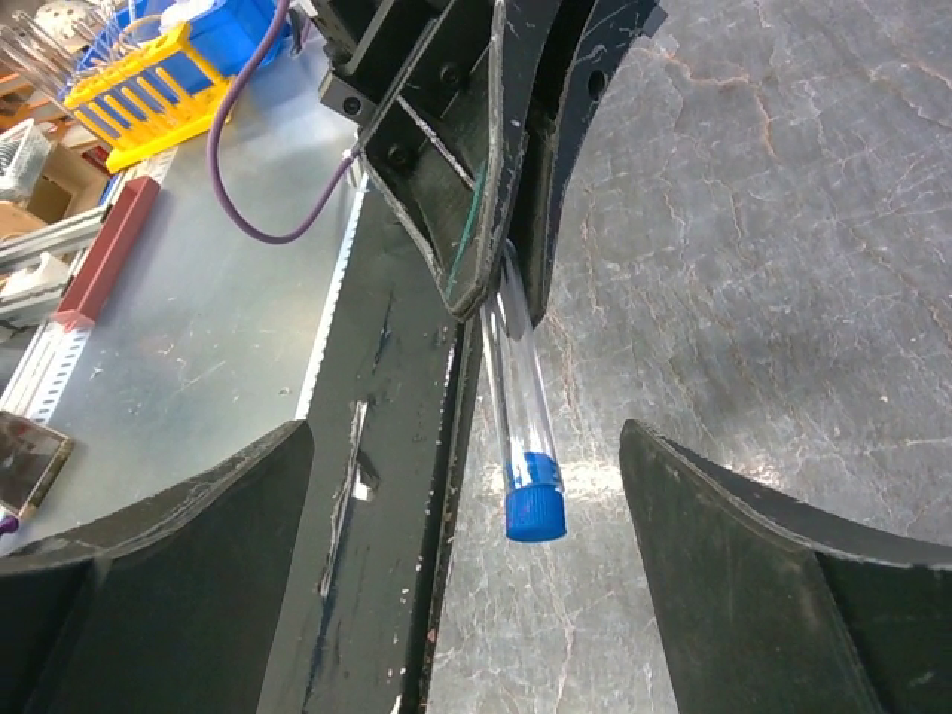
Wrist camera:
> What's the blue-capped test tube's width? Roughly is fine. Say it as you would aloud.
Twelve millimetres
> How far does the blue-capped test tube lie from the point of view of this shot? Roughly is fine. Say it as you would aloud.
One hundred twenty-two millimetres
